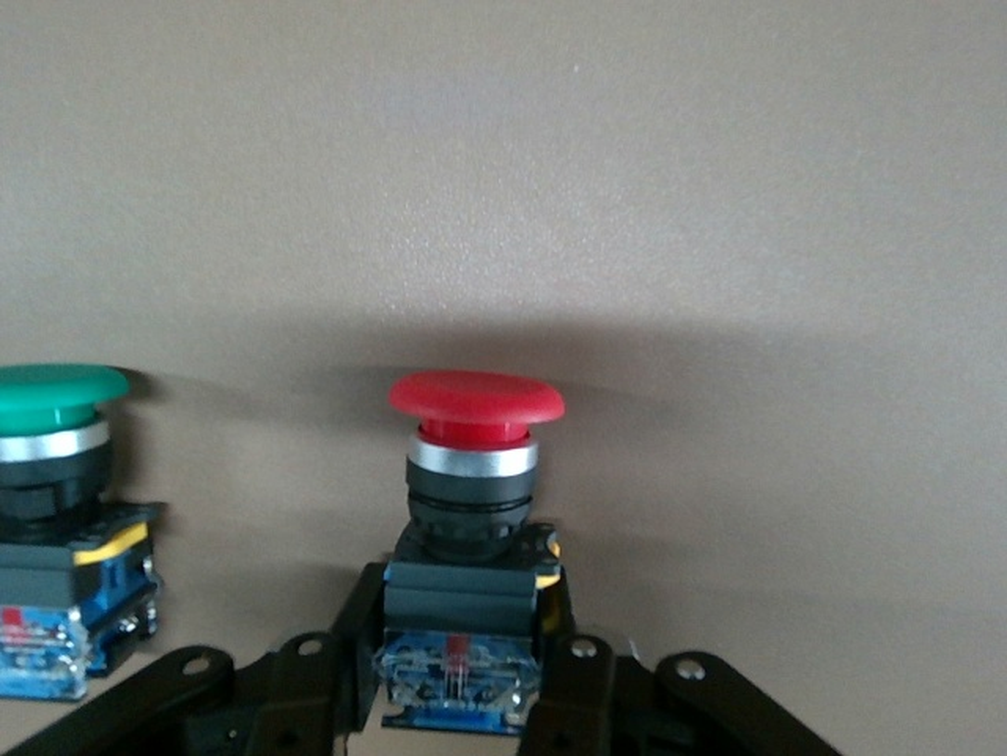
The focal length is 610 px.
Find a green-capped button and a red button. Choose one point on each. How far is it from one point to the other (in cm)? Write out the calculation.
Green-capped button: pixel (43, 397), depth ≈ 13.7 cm
Red button: pixel (466, 408), depth ≈ 13.0 cm
Difference in the image plane ≈ 9.7 cm
Depth difference = 13.7 - 13.0 = 0.7 cm
Straight-line distance = √(difference in the image plane² + depth difference²) = √(9.7² + 0.7²) = 9.7 cm
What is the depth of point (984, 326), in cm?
14.8
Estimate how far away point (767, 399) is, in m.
0.153
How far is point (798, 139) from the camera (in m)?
0.146
